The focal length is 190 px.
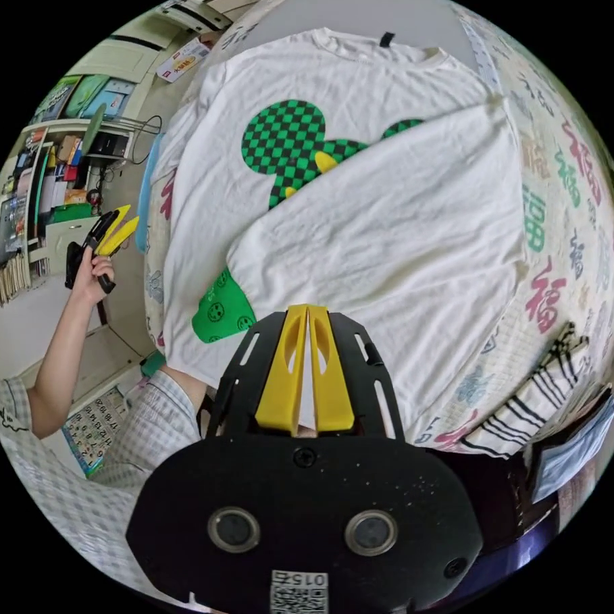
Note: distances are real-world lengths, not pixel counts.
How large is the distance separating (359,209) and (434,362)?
9.64 inches

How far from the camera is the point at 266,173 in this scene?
228mm

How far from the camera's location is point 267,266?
0.263 meters

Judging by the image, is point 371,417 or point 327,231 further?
point 327,231

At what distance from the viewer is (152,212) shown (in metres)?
0.317

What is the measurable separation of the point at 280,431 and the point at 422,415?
355mm

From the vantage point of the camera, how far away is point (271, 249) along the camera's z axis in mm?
255

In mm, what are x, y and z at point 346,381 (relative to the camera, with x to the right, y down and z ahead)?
(16, 30, 72)

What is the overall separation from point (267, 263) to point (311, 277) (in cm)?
6.5

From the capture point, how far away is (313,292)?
25.9cm

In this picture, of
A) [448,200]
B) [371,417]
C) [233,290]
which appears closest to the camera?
[371,417]

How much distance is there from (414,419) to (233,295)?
0.384 metres

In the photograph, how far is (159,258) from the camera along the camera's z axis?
1.137 feet

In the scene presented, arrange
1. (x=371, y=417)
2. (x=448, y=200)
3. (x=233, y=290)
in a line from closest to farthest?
(x=371, y=417) → (x=448, y=200) → (x=233, y=290)

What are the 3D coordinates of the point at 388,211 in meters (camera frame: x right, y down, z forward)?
(0.097, -0.117, 0.203)

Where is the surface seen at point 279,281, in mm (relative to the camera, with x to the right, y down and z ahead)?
(-38, -36, 266)

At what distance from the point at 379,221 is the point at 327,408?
21.8 centimetres

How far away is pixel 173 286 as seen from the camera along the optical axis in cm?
33.2

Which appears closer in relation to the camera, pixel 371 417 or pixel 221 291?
pixel 371 417

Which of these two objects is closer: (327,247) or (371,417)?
(371,417)

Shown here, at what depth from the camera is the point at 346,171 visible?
7.76 inches

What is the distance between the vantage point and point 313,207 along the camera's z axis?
22.4cm

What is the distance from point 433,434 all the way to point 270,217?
19.86 inches
